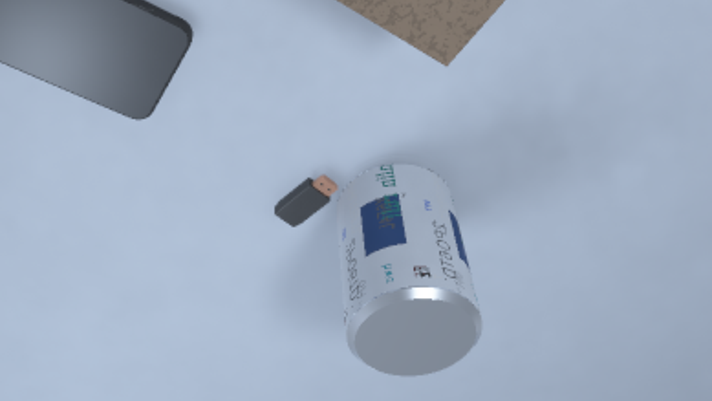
Which of the plug near (304, 200) or the can near (405, 271) is the shorter distance from the camera?
Answer: the can
Which of the point at (207, 374) or the point at (209, 187) is the shorter distance from the camera?
Answer: the point at (209, 187)
Which of the point at (562, 220) or the phone near (33, 11) is the shorter distance from the camera?
Answer: the phone near (33, 11)
Which of the point at (193, 315) or the point at (685, 11) is the shorter distance from the camera?
Answer: the point at (685, 11)
Which of the point at (304, 394) or the point at (176, 99) is the shorter distance from the camera?
Answer: the point at (176, 99)
